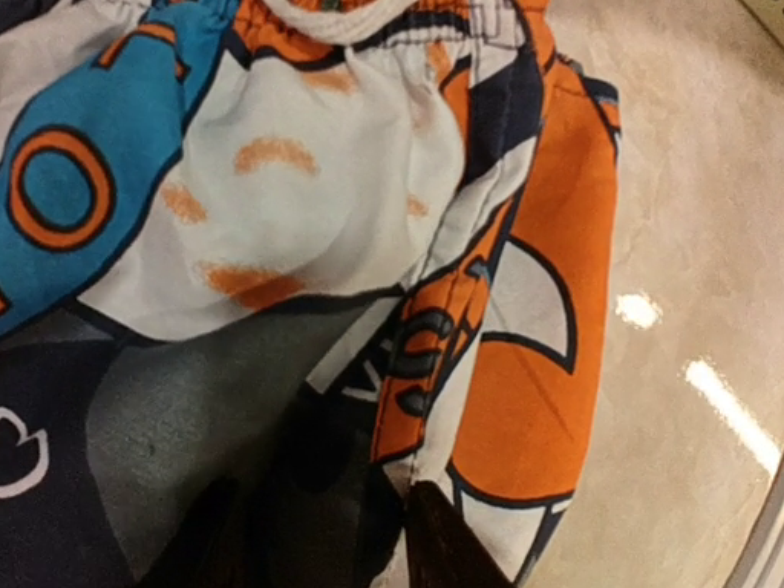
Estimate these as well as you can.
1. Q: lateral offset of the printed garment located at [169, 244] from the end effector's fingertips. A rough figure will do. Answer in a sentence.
It comes to 27 mm to the left.
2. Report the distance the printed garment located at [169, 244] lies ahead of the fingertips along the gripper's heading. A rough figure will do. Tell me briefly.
Approximately 16 mm.
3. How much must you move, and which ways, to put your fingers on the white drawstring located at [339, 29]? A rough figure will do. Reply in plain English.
2 mm to the right, 83 mm up and 43 mm forward from the fingertips.
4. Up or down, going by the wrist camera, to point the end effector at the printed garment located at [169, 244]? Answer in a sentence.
Go up.
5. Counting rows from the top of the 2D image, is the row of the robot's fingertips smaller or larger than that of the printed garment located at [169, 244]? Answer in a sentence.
The row number is larger for the robot's fingertips.
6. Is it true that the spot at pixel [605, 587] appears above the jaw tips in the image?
No.
